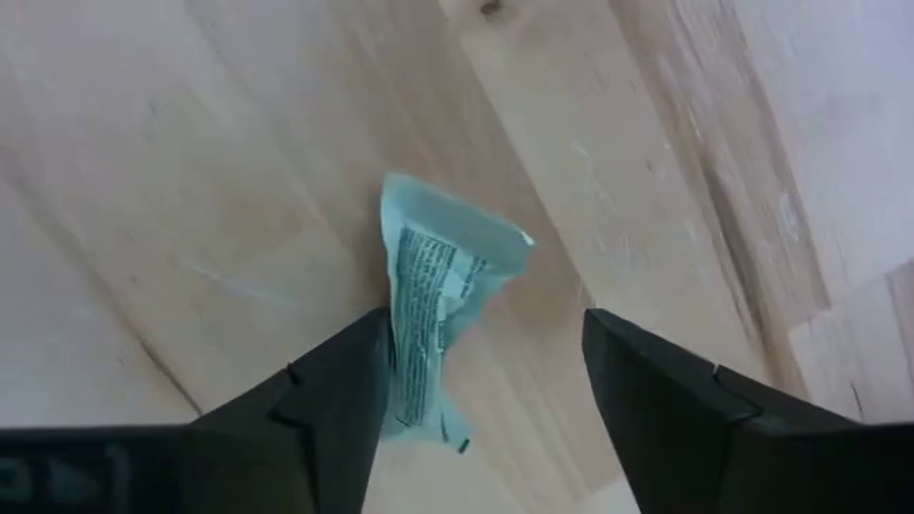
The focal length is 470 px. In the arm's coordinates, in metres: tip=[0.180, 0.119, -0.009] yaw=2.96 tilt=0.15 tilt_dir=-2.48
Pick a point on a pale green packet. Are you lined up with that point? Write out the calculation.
Pale green packet: at (459, 250)
Going straight down, the gripper lands at: (496, 328)
Offset right in the image ≈ -0.010 m
Offset up in the image ≈ 0.021 m
Image right, in the arm's axes = (cos(yaw), sin(yaw)) = (cos(2.96), sin(2.96)) = (-0.984, 0.181)
Image up, in the arm's axes = (-sin(yaw), cos(yaw)) = (-0.181, -0.984)
Move = offset right * image right + offset up * image up = -0.010 * (-0.984, 0.181) + 0.021 * (-0.181, -0.984) = (0.006, -0.022) m
Goal = tip + move = (0.180, 0.119) + (0.006, -0.022) = (0.186, 0.097) m
Distance to move = sqrt(0.006^2 + (-0.022)^2) = 0.023 m
Lined up (within 0.02 m)? 0.023 >= 0.02, so no
